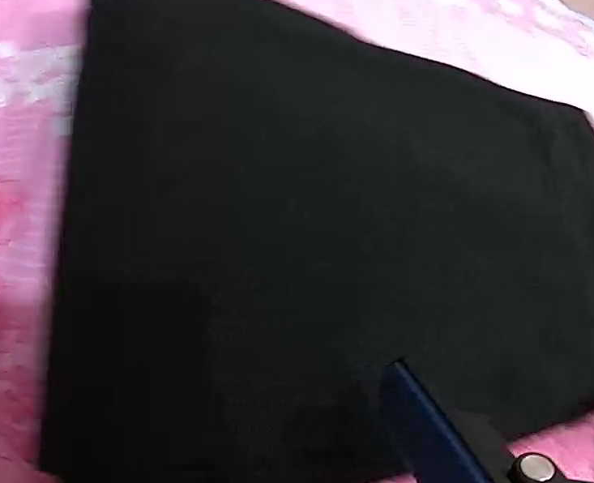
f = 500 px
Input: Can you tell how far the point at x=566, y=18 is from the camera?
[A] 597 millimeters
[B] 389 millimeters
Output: [A]
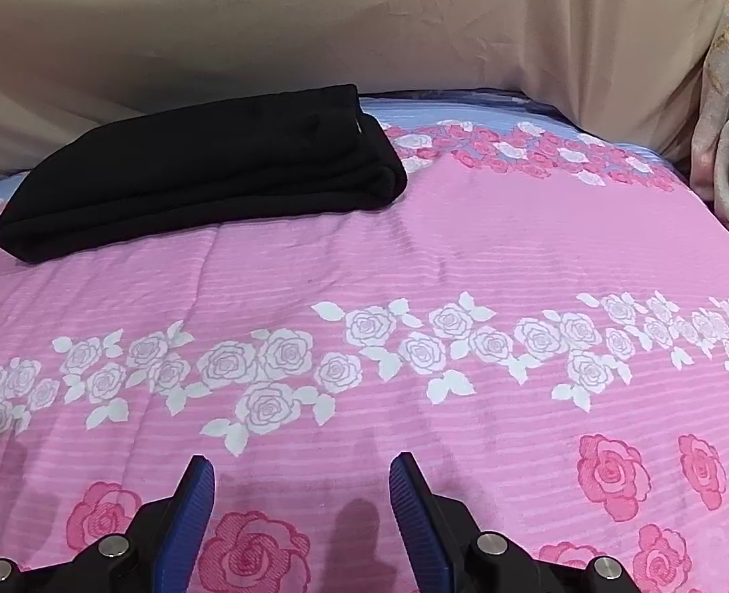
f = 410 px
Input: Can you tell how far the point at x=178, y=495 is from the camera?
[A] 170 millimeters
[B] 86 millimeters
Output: [B]
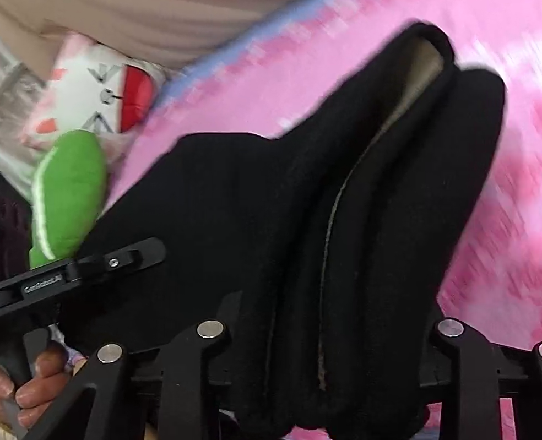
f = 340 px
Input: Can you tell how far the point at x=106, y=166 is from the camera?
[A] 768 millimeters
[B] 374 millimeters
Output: [A]
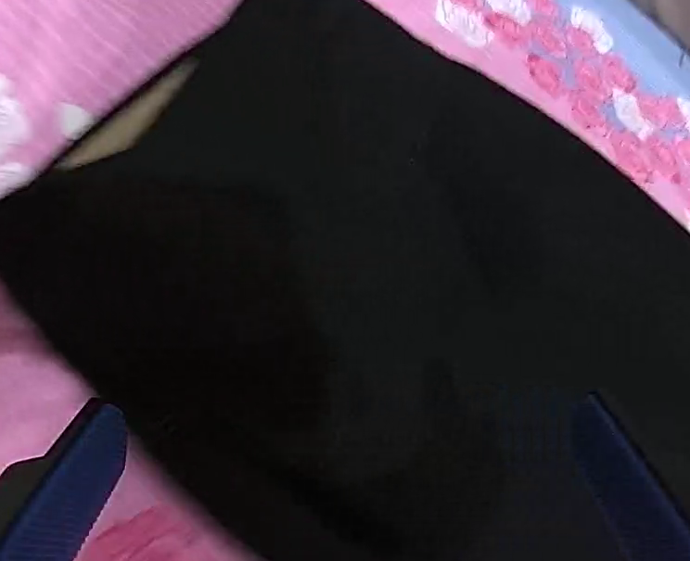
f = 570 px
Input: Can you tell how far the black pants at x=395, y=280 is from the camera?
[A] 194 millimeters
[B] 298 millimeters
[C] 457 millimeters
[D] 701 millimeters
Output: [A]
